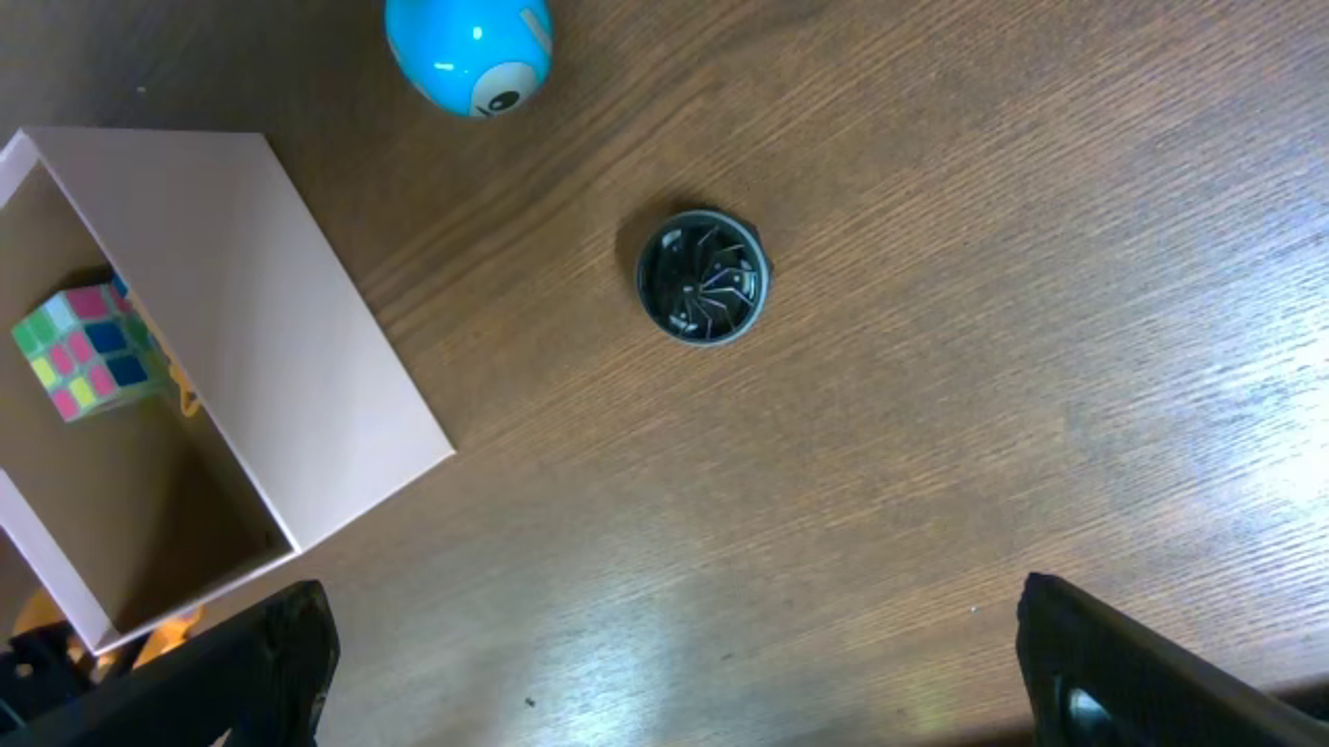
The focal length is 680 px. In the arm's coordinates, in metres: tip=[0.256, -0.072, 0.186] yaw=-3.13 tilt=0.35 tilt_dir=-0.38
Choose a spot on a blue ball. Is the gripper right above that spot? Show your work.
Blue ball: pixel (472, 44)
Where the gripper would land: (815, 322)
Error right in the image ≈ -0.117 m
Error up in the image ≈ 0.100 m
Image right, in the arm's axes = (cos(yaw), sin(yaw)) = (cos(-3.13), sin(-3.13)) = (-1.000, -0.012)
Image up, in the arm's axes = (-sin(yaw), cos(yaw)) = (0.012, -1.000)
Move = error right × image right + error up × image up = -0.117 × (-1.000, -0.012) + 0.100 × (0.012, -1.000) = (0.118, -0.099) m
Goal = tip + move = (0.256, -0.072) + (0.118, -0.099) = (0.374, -0.171) m
Length of the move = √(0.118² + (-0.099)²) = 0.154 m
Lined up (within 0.02 m)? 0.154 ≥ 0.02, so no
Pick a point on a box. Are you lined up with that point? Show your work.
Box: pixel (163, 505)
Where the gripper would land: (815, 322)
Error right in the image ≈ -0.363 m
Error up in the image ≈ -0.131 m
Image right, in the arm's axes = (cos(yaw), sin(yaw)) = (cos(-3.13), sin(-3.13)) = (-1.000, -0.012)
Image up, in the arm's axes = (-sin(yaw), cos(yaw)) = (0.012, -1.000)
Move = error right × image right + error up × image up = -0.363 × (-1.000, -0.012) + (-0.131) × (0.012, -1.000) = (0.361, 0.135) m
Goal = tip + move = (0.256, -0.072) + (0.361, 0.135) = (0.617, 0.063) m
Length of the move = √(0.361² + 0.135²) = 0.385 m
Lined up (within 0.02 m)? 0.385 ≥ 0.02, so no
